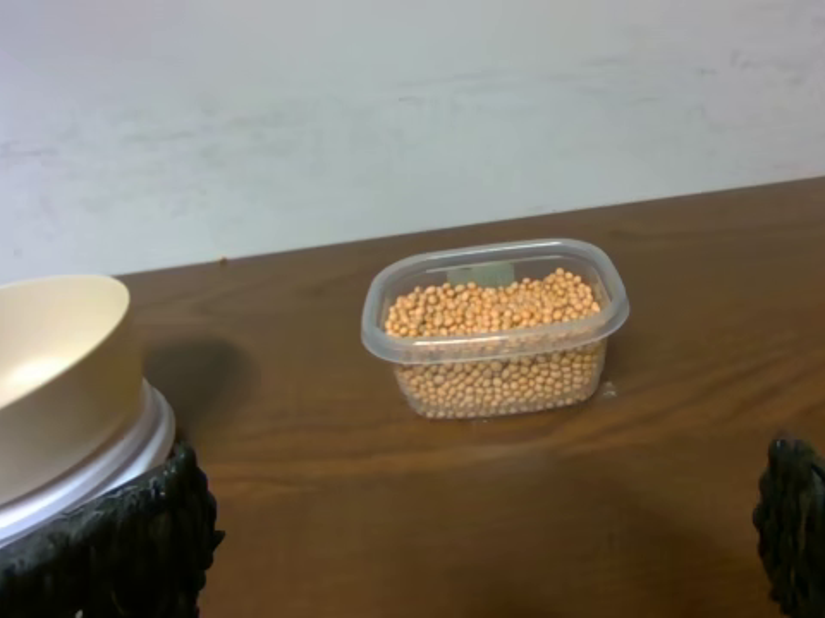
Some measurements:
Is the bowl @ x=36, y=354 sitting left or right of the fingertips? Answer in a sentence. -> To grasp the bowl @ x=36, y=354, the jaws have to slide left.
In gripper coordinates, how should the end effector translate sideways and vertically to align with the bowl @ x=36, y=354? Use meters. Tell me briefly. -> Move 0.298 m to the left and 0.114 m down.
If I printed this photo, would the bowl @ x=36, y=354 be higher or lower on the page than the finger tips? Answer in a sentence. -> The bowl @ x=36, y=354 is higher in the photo.
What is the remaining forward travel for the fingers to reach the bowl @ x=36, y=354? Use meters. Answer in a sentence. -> The fingertips would draw even with the bowl @ x=36, y=354 after a forward move of 0.252 m.
